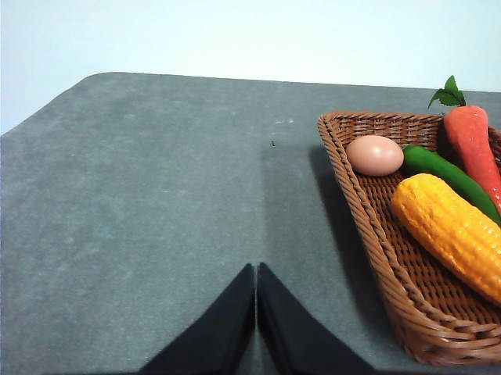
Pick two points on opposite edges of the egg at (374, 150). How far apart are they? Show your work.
Real size ≈ 4.4 cm
Edges: (374, 135), (374, 176)
Size in pixels = 176 − 135 = 41 px
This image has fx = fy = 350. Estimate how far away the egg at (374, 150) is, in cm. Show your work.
Depth = focal length × real size / size in pixels = 350 × 4.4 / 41 = 37.6 cm
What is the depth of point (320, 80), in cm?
72.5
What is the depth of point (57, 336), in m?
0.23
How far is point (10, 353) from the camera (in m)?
0.22
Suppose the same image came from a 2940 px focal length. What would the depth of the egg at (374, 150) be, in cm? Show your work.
Depth = focal length × real size / size in pixels = 2940 × 4.4 / 41 = 315.5 cm
